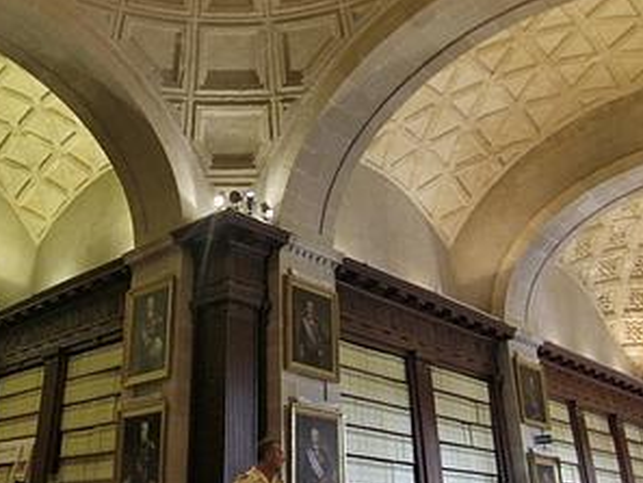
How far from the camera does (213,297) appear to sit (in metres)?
7.33

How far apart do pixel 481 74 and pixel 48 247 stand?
713cm

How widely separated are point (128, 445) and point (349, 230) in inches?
164

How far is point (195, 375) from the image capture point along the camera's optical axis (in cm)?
723

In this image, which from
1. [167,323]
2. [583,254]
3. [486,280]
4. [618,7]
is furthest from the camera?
[583,254]

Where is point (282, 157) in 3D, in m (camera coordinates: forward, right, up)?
(8.35, -0.50, 1.02)

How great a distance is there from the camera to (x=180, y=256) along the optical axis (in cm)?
773

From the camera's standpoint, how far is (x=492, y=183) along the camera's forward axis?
11.5 metres

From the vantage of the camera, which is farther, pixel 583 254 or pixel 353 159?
pixel 583 254

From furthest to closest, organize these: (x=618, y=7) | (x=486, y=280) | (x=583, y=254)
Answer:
(x=583, y=254) > (x=486, y=280) > (x=618, y=7)

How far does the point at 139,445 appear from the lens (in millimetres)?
7107

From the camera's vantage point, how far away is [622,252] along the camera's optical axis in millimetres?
14401

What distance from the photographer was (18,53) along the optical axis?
7.73 metres

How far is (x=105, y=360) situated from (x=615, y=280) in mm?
10793

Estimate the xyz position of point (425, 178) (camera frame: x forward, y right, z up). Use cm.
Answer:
(1096, 154, 96)

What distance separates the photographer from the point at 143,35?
8213mm

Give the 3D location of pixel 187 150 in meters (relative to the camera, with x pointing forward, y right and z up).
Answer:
(8.25, -1.66, 1.11)

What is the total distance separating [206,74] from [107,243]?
2.91 m

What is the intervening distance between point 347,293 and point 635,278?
8487 mm

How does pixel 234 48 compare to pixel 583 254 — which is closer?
pixel 234 48

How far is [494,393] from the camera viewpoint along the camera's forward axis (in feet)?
35.2

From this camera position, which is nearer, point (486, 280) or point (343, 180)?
point (343, 180)

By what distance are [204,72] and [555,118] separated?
548 centimetres
